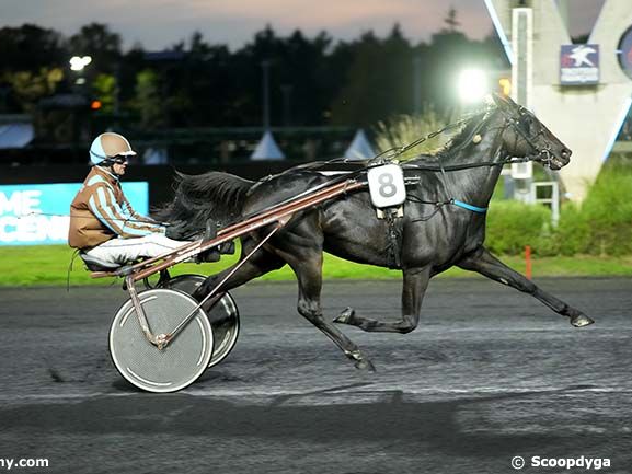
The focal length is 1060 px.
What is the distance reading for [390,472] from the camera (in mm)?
4752

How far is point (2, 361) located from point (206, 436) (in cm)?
281

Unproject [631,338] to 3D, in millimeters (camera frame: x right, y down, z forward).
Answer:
(2418, 781, 8106)

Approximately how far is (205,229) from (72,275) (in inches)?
303

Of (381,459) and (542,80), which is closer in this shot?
(381,459)

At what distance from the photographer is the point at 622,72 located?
1671 centimetres

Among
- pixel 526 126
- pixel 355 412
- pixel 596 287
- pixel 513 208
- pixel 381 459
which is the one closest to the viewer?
pixel 381 459

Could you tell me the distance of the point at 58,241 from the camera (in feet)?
51.5

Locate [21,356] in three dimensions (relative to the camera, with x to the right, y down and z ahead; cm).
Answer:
(-219, 89, 790)

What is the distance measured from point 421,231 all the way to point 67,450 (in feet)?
8.45

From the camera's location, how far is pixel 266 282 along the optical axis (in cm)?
1305

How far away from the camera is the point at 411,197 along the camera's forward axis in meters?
6.64

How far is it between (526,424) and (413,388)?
3.39 feet

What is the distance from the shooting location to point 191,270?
550 inches

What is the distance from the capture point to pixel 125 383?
6.72 metres

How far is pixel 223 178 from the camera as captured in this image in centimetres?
703

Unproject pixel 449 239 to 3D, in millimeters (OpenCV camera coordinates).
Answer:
(837, 14, 6629)

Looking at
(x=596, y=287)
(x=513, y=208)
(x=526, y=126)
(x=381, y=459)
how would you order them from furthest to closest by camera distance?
(x=513, y=208), (x=596, y=287), (x=526, y=126), (x=381, y=459)

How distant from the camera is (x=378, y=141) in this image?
2049 cm

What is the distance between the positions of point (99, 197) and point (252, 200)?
999 mm

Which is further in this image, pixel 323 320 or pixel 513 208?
pixel 513 208

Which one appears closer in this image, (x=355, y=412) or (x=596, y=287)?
(x=355, y=412)

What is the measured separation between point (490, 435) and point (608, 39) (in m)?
12.5
